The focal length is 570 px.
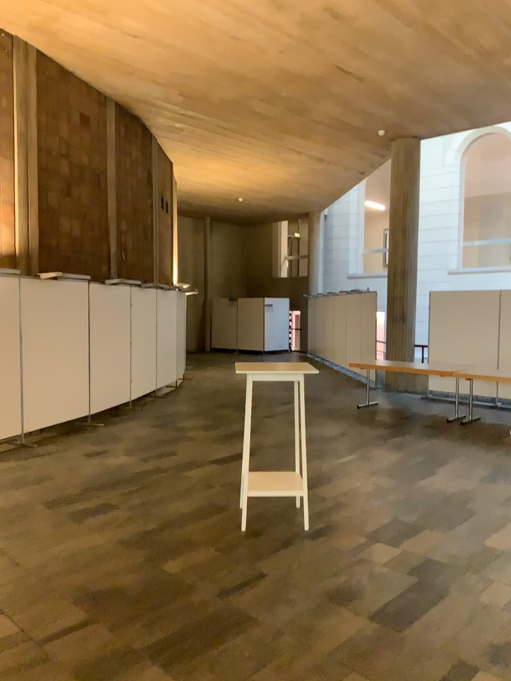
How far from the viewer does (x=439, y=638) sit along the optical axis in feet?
9.20

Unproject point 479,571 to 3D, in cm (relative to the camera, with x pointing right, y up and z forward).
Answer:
(139, -147, 350)

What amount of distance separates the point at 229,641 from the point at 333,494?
2.22m

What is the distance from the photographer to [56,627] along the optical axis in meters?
2.84

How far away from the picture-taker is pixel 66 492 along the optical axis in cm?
480

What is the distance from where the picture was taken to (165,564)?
357 centimetres

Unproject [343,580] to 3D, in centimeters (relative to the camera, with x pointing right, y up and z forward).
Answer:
(53, -148, 339)

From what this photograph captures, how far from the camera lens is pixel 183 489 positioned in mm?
4891

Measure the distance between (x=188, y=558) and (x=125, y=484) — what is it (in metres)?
1.53

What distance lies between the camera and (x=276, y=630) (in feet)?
9.34

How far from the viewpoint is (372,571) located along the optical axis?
349 centimetres

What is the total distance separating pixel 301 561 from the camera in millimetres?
3633

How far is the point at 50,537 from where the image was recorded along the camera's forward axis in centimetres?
394

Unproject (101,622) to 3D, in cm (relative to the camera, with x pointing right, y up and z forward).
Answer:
(-78, -148, 290)
